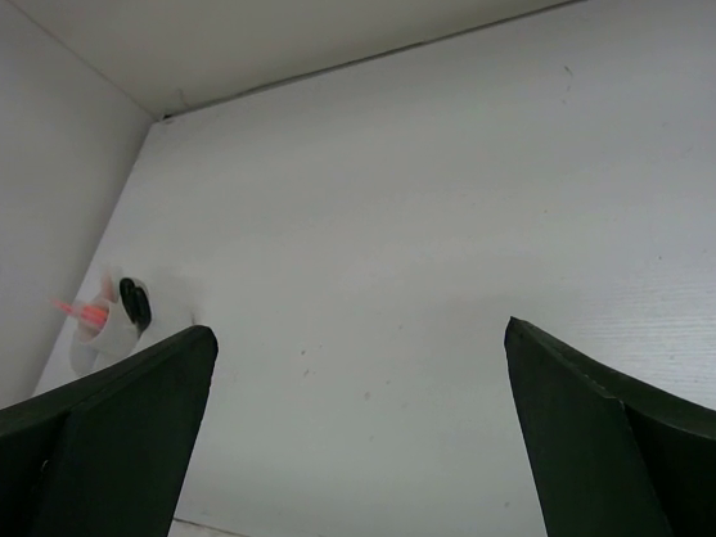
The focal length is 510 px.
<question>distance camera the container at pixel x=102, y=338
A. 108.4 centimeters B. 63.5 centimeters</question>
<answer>B</answer>
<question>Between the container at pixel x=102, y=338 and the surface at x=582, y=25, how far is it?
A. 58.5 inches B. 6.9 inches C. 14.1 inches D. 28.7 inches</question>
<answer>D</answer>
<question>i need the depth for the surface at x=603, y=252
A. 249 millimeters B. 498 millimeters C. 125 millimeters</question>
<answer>B</answer>
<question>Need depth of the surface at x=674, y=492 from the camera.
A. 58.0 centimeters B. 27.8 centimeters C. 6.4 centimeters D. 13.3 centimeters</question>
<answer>C</answer>
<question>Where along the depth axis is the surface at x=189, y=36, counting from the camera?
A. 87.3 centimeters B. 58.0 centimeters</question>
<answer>A</answer>
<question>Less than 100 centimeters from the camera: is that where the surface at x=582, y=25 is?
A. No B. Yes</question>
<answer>B</answer>
